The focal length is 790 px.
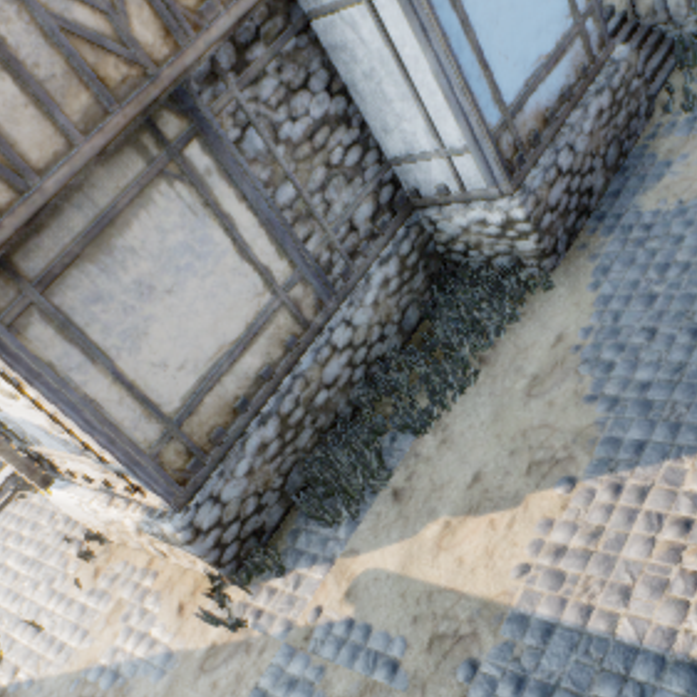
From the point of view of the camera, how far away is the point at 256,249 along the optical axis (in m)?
9.18

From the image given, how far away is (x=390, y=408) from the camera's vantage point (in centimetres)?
960

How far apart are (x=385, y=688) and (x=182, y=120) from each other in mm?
5796

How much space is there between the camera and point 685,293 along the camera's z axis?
824 centimetres

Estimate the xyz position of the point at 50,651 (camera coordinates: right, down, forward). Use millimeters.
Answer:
(-3571, 3733, 9719)

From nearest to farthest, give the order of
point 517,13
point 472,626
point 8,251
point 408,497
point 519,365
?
point 472,626, point 8,251, point 408,497, point 519,365, point 517,13

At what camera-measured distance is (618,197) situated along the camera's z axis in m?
10.3

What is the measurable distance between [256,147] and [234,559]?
14.5 ft

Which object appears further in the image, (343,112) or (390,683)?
(343,112)

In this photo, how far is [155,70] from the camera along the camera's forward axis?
25.4 feet

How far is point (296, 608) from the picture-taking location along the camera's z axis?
7926 millimetres

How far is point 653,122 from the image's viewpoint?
11.2m

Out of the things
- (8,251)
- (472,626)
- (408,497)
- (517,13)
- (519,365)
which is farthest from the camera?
(517,13)

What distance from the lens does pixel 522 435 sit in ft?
26.3

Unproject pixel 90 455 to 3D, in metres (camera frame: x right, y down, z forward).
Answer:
(-2.64, 1.20, 8.71)

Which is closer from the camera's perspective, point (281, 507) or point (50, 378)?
point (50, 378)

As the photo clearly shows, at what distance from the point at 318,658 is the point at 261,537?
77.2 inches

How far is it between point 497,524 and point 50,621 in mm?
6186

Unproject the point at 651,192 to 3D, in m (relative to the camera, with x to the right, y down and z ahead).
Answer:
(3.81, -1.88, 9.97)

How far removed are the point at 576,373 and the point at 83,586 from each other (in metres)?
6.79

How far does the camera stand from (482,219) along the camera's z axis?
390 inches

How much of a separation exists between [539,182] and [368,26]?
2.48 meters
